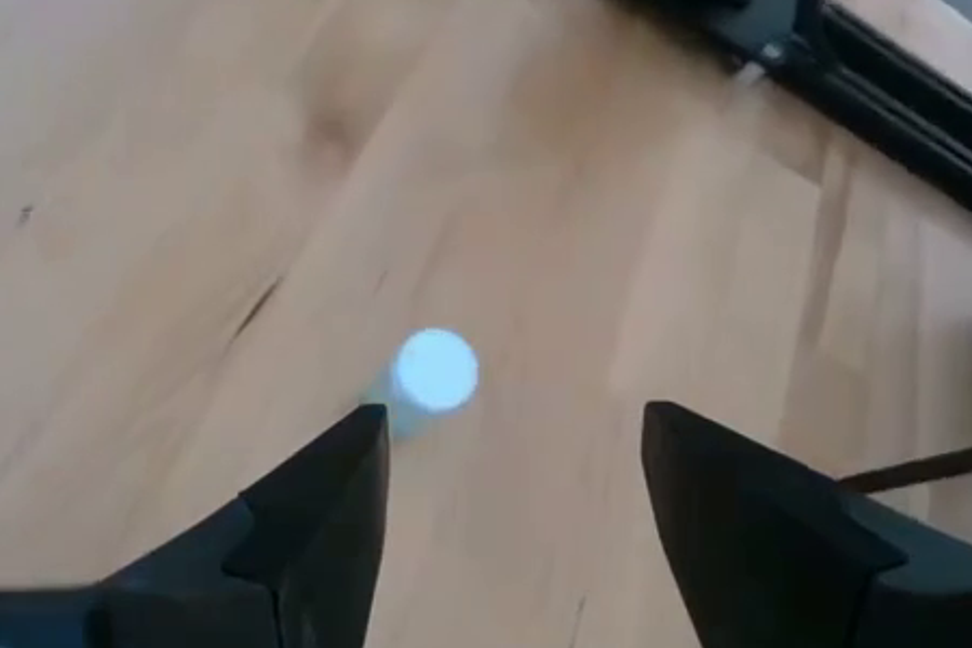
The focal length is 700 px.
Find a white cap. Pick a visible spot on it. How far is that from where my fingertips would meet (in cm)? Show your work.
Where the fingertips would meet: at (530, 437), depth ≈ 10.9 cm
White cap: at (435, 359), depth ≈ 22.6 cm
Ahead = object depth - fingertip depth = 22.6 - 10.9 = 11.7 cm
Right of the fingertips ≈ -1.9 cm
Down from the fingertips ≈ -0.5 cm
Distance = √(ahead² + right² + down²) = √(11.7² + (-1.9)² + (-0.5)²) = 11.9 cm
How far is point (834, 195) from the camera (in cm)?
41.6
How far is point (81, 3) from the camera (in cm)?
30.0
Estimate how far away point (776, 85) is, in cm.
43.5
